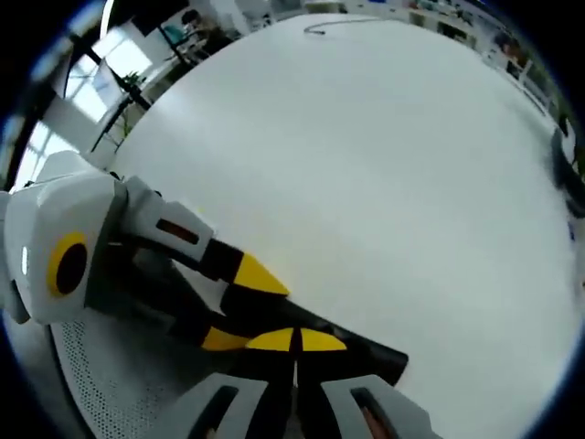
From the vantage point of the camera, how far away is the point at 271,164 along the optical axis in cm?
19.1

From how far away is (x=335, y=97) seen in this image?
205 mm

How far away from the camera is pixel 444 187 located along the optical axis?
140mm

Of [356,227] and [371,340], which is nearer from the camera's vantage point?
[371,340]

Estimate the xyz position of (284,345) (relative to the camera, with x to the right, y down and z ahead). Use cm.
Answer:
(-0.4, 5.2, 8.2)

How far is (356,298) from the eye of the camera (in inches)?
5.34

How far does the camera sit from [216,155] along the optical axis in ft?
0.717

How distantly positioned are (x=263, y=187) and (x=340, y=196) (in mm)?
74

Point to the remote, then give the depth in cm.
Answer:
(366, 346), 10.9 cm

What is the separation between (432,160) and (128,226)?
25.6 centimetres

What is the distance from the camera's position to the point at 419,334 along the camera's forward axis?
0.373ft

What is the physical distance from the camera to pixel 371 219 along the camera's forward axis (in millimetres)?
151

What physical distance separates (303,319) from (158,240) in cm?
10.7

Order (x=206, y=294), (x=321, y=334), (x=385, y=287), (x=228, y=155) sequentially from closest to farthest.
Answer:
1. (x=321, y=334)
2. (x=385, y=287)
3. (x=206, y=294)
4. (x=228, y=155)

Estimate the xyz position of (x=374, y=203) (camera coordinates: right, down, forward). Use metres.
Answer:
(0.069, -0.027, 0.154)

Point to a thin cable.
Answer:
[323,32]

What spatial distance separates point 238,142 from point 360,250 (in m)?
0.191

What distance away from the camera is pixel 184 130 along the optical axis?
0.887ft

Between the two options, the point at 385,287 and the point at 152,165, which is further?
the point at 152,165
